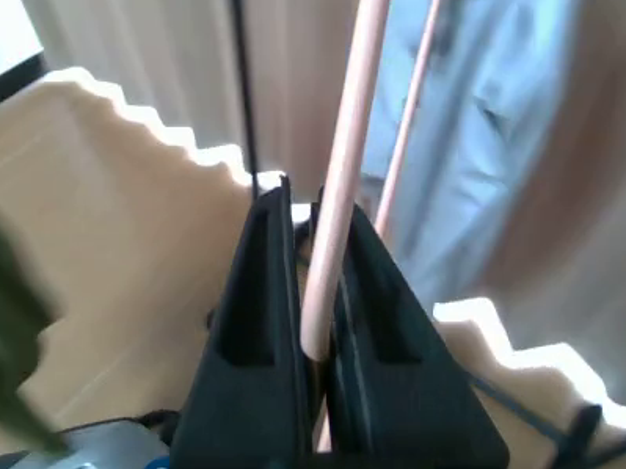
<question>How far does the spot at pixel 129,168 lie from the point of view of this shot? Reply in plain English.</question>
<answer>The camera is 1.43 m from the spot at pixel 129,168.</answer>
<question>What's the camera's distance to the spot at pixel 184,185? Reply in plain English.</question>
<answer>The camera is 1.39 m from the spot at pixel 184,185.</answer>
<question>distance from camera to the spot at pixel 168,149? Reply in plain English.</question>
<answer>1.45 m, roughly.</answer>
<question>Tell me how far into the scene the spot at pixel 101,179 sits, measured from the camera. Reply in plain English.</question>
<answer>It's about 1.42 m away.</answer>
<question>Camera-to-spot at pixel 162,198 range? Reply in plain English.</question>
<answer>Around 1.37 m.</answer>
